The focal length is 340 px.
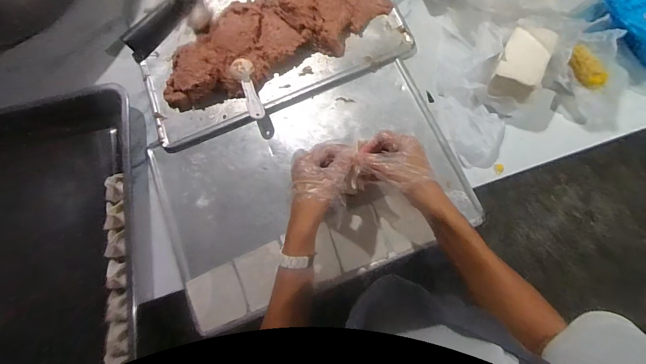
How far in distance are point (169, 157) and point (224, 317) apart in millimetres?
278

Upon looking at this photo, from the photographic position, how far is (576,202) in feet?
3.655

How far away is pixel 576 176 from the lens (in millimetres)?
1104

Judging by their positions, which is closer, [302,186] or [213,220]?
[302,186]

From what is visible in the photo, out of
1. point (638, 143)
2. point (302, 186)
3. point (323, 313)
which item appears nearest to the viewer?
point (302, 186)

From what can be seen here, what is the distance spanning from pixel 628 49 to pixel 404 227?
16.86 inches

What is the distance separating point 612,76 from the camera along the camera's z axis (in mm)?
511

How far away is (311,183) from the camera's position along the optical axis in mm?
428

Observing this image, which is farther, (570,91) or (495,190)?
(495,190)

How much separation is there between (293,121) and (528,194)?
953mm

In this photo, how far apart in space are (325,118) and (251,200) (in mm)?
181

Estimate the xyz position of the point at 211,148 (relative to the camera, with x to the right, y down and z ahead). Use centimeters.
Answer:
(-19.0, -5.7, 57.7)

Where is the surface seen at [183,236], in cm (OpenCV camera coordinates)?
(-22.2, 8.6, 54.0)

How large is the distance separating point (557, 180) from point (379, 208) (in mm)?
902

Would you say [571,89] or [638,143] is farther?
[638,143]

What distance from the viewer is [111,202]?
0.557 meters

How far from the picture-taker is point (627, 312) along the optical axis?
43.43 inches

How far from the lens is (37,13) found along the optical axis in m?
0.738

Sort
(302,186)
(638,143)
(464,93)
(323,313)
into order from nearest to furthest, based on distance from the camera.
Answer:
(302,186) → (323,313) → (464,93) → (638,143)

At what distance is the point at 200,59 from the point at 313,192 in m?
0.315

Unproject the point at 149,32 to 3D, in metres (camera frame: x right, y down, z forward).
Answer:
(-0.320, -0.277, 0.628)

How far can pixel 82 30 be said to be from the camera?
0.789 m

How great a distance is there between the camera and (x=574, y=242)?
111.5cm
